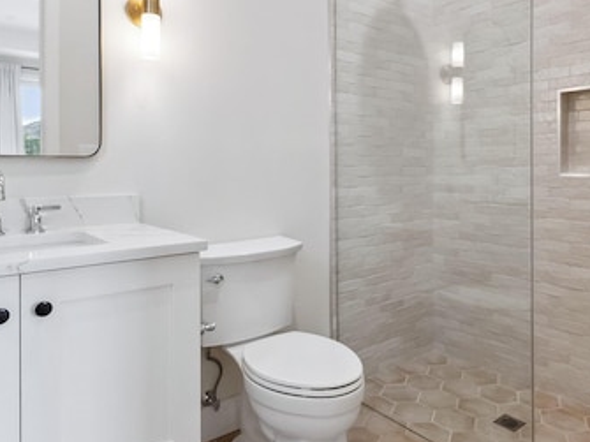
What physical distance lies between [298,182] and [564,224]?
122cm

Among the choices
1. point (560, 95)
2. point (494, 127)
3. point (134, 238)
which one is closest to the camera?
point (134, 238)

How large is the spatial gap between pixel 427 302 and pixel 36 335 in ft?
5.09

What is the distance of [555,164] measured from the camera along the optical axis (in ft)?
7.09

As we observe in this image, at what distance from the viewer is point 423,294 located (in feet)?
7.24

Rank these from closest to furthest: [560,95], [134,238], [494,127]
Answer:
1. [134,238]
2. [494,127]
3. [560,95]

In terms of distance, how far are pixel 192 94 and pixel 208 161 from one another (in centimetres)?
26

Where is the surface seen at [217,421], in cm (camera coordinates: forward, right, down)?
(209, -30, 79)

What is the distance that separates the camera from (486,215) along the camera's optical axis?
5.96 feet

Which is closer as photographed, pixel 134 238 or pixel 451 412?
pixel 134 238

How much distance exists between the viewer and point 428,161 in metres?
2.02

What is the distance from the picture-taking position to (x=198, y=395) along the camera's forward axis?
1424mm

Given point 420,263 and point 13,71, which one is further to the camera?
point 420,263

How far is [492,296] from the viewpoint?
184 centimetres

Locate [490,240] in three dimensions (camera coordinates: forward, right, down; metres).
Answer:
(1.82, 0.74, 0.07)

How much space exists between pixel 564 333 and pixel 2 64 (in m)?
2.44

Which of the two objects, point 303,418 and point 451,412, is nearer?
point 303,418

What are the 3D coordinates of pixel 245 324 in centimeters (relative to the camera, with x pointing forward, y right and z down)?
(185, -17, 37)

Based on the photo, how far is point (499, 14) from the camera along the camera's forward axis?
1.65m

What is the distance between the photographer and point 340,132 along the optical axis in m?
2.26

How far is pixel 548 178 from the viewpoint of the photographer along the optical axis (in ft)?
7.19

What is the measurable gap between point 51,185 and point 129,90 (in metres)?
0.41

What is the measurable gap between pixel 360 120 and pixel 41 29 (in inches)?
50.2
